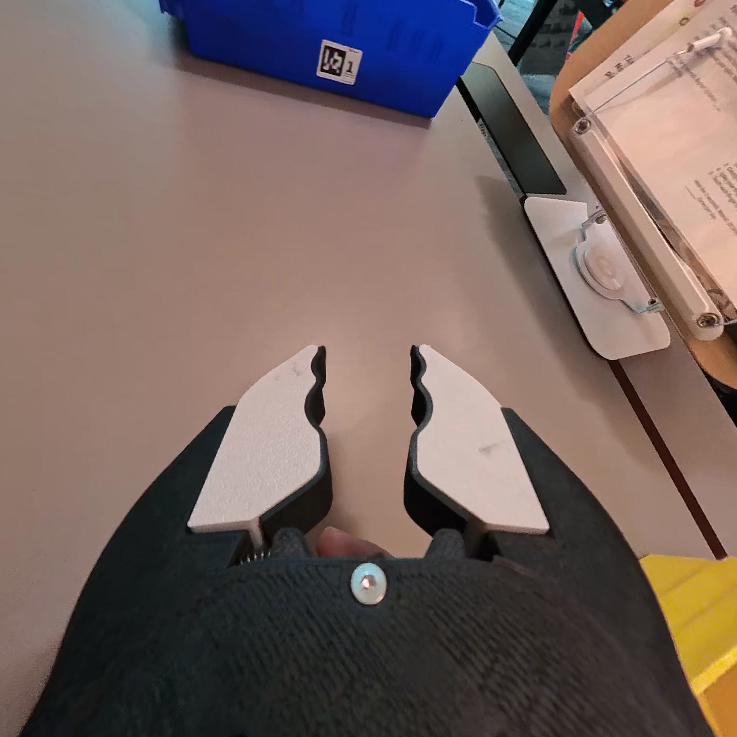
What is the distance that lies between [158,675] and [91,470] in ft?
0.54

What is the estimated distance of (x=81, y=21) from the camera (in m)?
0.25

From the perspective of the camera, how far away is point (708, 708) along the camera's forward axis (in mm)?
237

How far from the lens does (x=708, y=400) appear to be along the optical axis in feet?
1.28

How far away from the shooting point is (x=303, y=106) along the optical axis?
310 mm

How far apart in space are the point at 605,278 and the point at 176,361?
465 mm

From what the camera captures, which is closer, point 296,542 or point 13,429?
point 296,542

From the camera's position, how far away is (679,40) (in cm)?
24.0

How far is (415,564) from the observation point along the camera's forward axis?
5.3cm

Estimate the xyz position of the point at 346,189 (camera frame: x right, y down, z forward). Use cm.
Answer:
(-2.1, -16.9, 29.2)

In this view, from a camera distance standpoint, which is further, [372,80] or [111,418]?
[372,80]

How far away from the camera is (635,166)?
0.830 ft

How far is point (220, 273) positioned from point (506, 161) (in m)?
0.41

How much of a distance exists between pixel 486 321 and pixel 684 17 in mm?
266

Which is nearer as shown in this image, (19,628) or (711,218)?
(19,628)

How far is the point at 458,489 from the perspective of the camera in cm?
6.9

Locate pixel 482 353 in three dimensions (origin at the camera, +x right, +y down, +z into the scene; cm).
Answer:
(10.5, -1.4, 28.4)
